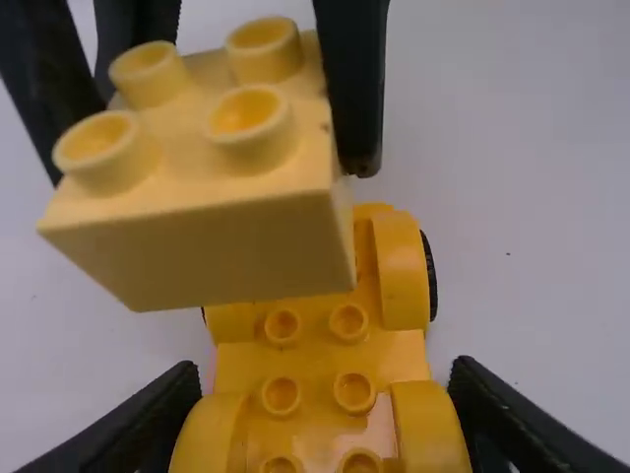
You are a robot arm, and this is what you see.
**Homework: in the wrist camera image, how far above or below the gripper axis is the pale yellow brick near <202, 236>?**
Up 0.055 m

**What left-right shift would put the TCP in line with the pale yellow brick near <202, 236>?**
Left 0.014 m

